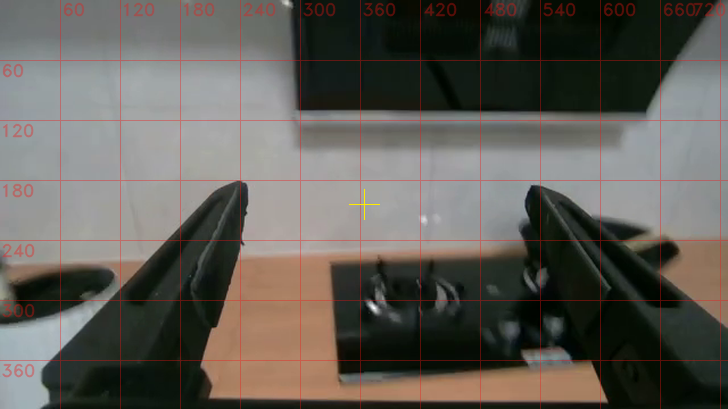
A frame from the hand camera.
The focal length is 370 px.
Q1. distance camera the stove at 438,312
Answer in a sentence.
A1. Relative to the camera, the stove at 438,312 sits at a depth of 71.2 cm.

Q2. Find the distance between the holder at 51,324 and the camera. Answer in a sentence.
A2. The camera sees the holder at 51,324 at a depth of 40.9 cm.

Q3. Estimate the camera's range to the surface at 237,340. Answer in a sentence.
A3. From the viewpoint of this photo, the surface at 237,340 is 62.9 cm away.

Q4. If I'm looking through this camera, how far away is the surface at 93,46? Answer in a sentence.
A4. The surface at 93,46 sits 80.3 cm from the camera.

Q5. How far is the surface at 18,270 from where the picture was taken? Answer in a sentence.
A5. The surface at 18,270 appears at a camera distance of 87.1 cm.

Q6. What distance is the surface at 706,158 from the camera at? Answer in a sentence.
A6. The surface at 706,158 sits 102.9 cm from the camera.

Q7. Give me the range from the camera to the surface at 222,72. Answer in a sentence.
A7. The surface at 222,72 appears at a camera distance of 85.0 cm.

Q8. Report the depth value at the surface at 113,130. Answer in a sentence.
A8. The z-distance from the camera to the surface at 113,130 is 86.8 cm.

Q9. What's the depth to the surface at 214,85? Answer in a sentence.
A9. From the viewpoint of this photo, the surface at 214,85 is 85.7 cm away.

